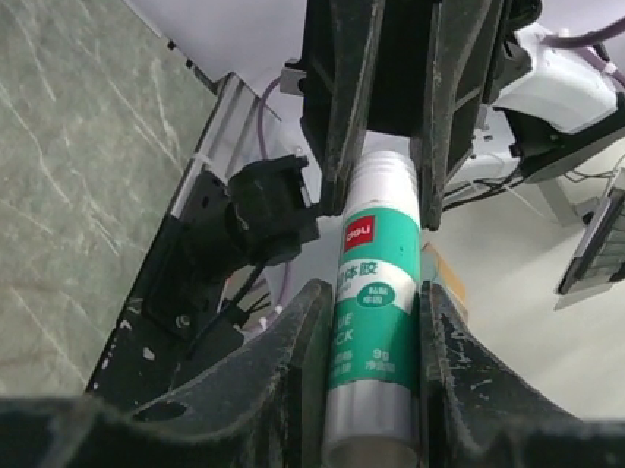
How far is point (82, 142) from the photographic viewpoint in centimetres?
60.2

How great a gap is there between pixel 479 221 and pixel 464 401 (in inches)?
44.33

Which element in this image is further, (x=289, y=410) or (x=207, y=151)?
(x=207, y=151)

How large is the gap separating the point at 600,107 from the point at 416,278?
1.410 feet

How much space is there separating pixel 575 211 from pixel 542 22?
0.991 ft

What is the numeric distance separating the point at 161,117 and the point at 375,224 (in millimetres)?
593

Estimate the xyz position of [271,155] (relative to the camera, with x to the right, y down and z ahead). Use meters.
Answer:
(-0.050, -0.102, 0.836)

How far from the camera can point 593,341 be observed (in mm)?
1462

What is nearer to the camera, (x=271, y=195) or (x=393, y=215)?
(x=393, y=215)

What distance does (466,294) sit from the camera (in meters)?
1.296

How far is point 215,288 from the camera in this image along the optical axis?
64.9cm

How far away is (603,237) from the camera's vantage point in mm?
723

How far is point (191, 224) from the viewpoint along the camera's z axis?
2.121 feet

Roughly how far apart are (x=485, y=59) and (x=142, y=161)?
50.5cm

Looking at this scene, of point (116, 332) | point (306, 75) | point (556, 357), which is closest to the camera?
point (306, 75)

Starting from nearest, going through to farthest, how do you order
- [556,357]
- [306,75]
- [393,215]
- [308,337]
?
[308,337]
[393,215]
[306,75]
[556,357]

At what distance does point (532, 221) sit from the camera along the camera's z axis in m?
1.166

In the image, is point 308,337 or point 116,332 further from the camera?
point 116,332

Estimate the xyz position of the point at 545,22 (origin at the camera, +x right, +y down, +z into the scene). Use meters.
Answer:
(0.295, -0.269, 0.762)

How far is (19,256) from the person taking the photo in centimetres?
50.9

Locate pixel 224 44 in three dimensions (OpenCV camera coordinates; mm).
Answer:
(-108, -240, 816)

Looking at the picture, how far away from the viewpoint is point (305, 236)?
1.881ft

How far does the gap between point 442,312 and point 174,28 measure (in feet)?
2.519
